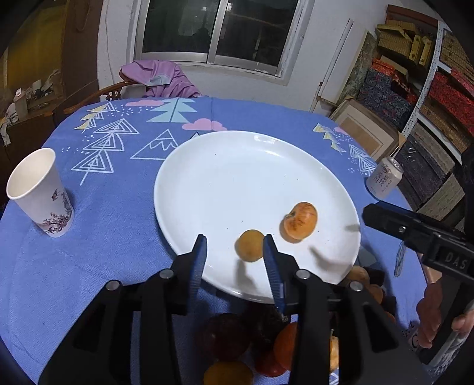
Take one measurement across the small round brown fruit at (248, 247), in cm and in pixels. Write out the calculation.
True span: about 3.1 cm
Edges: (248, 262), (250, 229)
Span in pixels = sqrt((250 - 248)^2 + (262 - 229)^2) = 33 px
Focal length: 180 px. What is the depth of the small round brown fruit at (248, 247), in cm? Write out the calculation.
Distance = focal length * true span / span in pixels = 180 * 3.1 / 33 = 16.9 cm
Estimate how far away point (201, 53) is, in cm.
99.9
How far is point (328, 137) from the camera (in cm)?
44.5
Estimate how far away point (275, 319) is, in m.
0.124
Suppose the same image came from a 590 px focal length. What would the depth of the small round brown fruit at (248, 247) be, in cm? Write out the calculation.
Distance = focal length * true span / span in pixels = 590 * 3.1 / 33 = 55.4 cm
